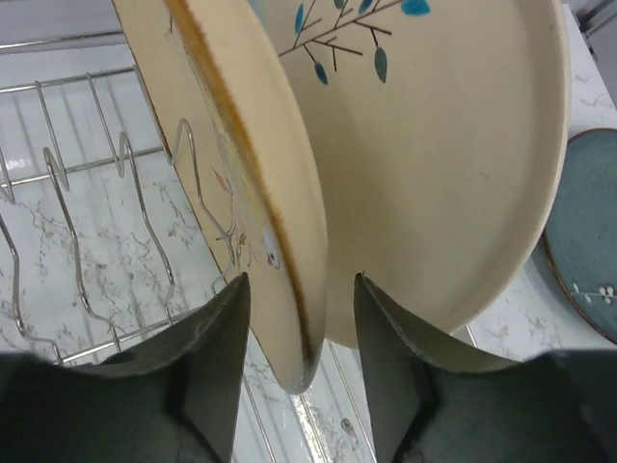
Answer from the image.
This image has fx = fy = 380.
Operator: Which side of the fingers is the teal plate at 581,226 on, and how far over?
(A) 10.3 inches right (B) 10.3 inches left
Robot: (A)
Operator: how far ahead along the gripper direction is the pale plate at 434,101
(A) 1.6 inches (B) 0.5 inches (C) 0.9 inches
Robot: (A)
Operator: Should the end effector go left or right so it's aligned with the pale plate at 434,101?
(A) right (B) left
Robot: (A)
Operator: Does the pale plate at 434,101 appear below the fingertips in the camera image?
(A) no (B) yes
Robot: (A)
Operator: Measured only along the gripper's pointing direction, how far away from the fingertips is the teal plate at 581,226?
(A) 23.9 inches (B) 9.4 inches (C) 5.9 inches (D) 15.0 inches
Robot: (C)
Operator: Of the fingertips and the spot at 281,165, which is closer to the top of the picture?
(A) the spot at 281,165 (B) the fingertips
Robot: (A)
